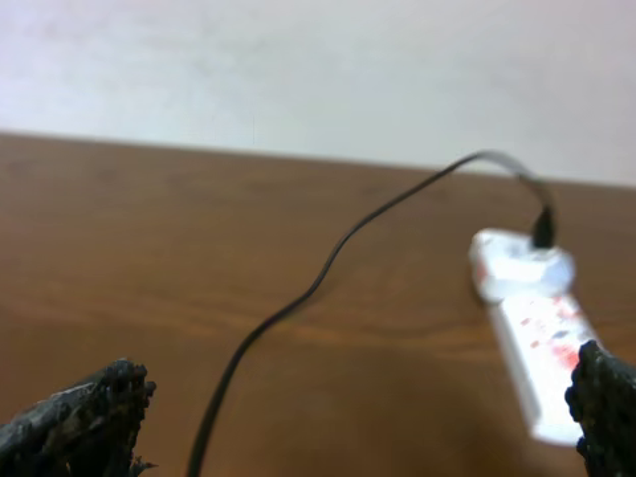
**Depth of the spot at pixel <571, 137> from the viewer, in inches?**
It's 22.0 inches away.

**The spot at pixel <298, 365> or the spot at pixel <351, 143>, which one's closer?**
The spot at pixel <298, 365> is closer.

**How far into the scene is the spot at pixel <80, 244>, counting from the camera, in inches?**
Estimated at 16.7 inches.

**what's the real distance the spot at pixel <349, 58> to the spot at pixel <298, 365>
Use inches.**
Around 15.7 inches, point to point.

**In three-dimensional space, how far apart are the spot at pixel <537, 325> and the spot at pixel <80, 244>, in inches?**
Best guess: 16.1 inches.

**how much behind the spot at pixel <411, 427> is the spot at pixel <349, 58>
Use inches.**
About 11.0 inches further away.

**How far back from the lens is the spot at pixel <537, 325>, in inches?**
Close to 11.9 inches.

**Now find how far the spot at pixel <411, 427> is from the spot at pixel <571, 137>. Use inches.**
approx 19.1 inches

